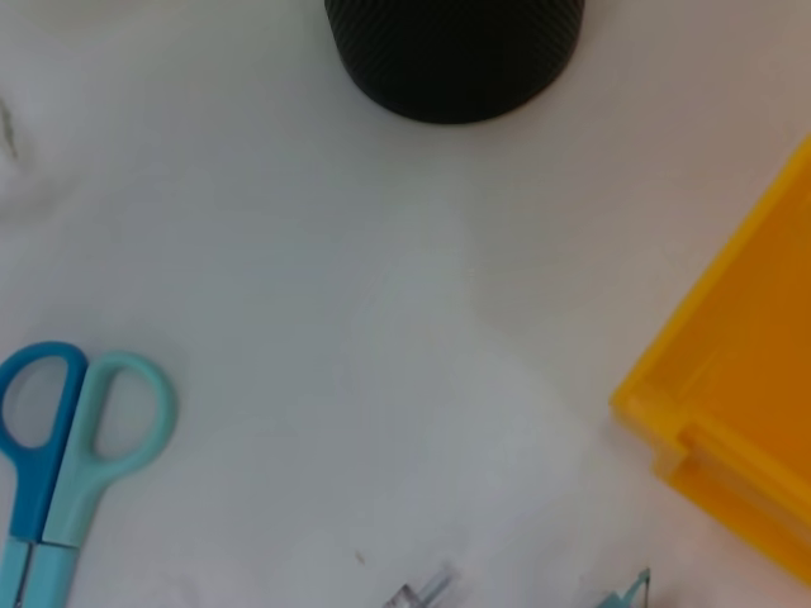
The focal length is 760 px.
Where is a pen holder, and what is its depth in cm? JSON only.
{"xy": [456, 52], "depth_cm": 20.7}
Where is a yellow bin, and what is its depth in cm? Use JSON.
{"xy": [748, 419], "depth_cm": 20.2}
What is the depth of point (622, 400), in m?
0.150
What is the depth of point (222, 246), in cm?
23.3
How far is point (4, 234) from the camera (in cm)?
24.0
